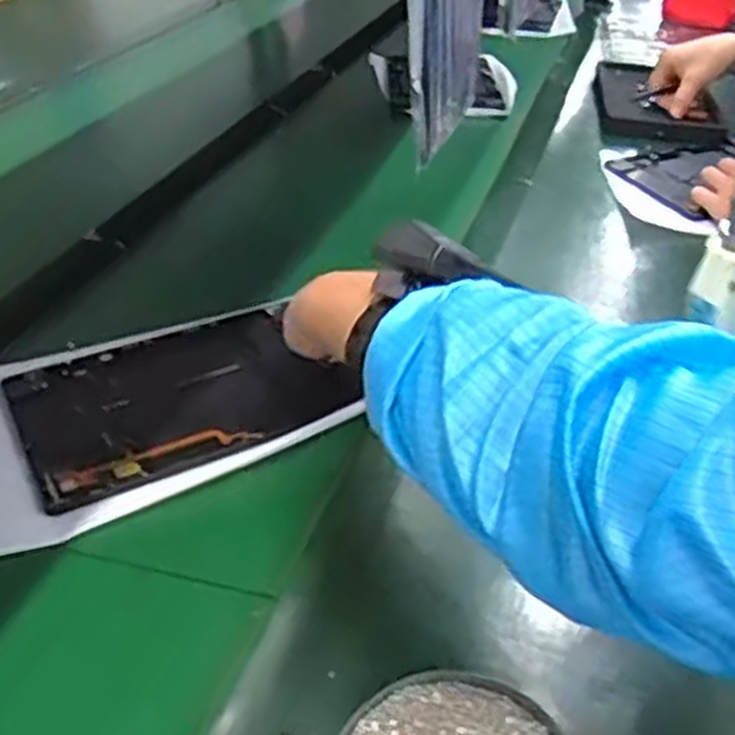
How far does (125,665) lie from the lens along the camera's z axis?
1.617ft

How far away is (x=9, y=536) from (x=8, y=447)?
85 mm

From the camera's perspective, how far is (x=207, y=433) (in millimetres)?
628

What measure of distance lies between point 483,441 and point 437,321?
7.4 centimetres

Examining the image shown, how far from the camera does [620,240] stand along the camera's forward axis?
2.851 ft

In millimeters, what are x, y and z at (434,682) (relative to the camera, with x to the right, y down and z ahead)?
(34, 156, 448)

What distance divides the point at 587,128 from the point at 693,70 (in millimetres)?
154

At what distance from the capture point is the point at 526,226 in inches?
34.68

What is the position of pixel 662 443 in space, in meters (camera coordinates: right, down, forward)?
(0.099, 0.025, 0.289)

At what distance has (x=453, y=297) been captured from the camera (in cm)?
41.1

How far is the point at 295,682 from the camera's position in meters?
0.459

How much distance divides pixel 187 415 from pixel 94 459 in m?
0.077

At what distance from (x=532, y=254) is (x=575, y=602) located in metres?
0.540

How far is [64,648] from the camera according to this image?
0.501 metres

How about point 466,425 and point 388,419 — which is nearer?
point 466,425

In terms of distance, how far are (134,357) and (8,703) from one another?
11.43 inches

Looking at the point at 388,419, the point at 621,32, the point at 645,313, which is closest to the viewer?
the point at 388,419

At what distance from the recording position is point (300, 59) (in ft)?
7.339

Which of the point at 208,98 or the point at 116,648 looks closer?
the point at 116,648

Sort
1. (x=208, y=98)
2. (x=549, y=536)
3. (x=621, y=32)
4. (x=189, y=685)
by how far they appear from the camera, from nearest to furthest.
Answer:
(x=549, y=536) < (x=189, y=685) < (x=621, y=32) < (x=208, y=98)

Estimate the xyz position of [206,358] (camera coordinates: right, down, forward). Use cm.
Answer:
(-12.4, -0.8, 70.3)

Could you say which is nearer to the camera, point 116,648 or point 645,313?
point 116,648

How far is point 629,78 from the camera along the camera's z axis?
1.230 metres
